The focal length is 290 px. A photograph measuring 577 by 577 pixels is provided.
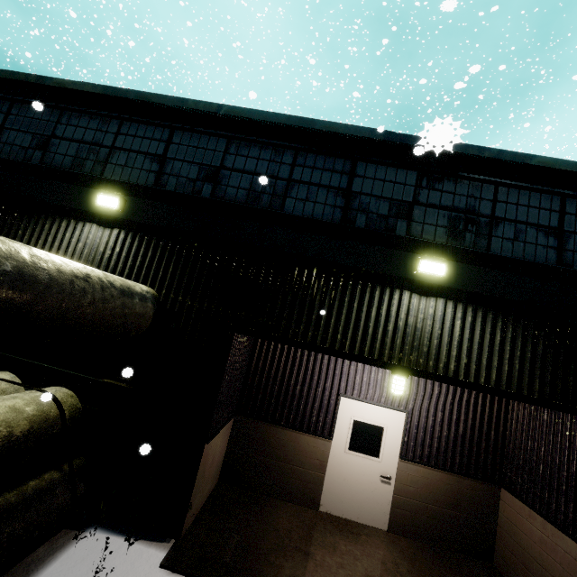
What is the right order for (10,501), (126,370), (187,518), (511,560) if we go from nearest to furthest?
1. (126,370)
2. (10,501)
3. (187,518)
4. (511,560)

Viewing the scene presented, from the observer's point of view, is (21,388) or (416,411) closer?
(21,388)

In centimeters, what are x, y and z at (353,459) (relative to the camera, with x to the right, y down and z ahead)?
(147, 384, 649)

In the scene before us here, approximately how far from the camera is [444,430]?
6.46 m

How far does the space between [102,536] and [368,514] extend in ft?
16.6

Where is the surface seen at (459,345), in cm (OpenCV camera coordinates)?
(288, 97, 486)

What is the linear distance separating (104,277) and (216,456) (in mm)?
4220

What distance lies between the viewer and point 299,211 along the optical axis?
5629mm

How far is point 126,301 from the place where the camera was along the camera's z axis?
13.9ft

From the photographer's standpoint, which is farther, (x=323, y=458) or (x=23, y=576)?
(x=323, y=458)

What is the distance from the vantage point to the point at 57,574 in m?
3.66

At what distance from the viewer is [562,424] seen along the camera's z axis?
514 cm

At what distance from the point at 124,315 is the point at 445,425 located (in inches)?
271

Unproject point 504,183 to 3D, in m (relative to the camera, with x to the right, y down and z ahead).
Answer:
(4.06, -1.97, 5.42)

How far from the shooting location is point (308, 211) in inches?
221

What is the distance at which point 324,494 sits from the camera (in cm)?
640

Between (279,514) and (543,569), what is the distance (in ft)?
15.2

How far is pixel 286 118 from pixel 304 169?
1043 mm

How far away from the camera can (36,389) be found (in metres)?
4.55

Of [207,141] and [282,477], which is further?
[282,477]

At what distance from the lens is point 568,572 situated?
14.7 ft

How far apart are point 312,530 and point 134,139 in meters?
8.77

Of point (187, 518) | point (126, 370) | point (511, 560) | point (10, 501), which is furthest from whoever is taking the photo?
point (511, 560)
